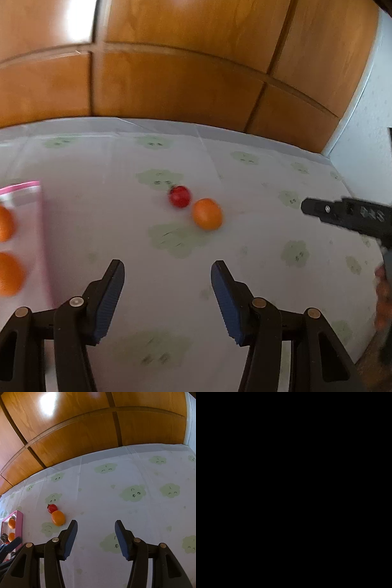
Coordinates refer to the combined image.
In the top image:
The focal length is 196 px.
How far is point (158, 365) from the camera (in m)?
0.131
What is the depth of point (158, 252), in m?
0.203
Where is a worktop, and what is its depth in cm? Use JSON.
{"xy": [111, 213], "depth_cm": 22.1}
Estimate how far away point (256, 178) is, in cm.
32.2
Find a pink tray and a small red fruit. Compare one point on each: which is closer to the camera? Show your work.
Pink tray: at (42, 232), depth ~ 18.4 cm
Small red fruit: at (179, 196), depth ~ 23.5 cm
Comparison: 18.4 < 23.5
Closer: pink tray
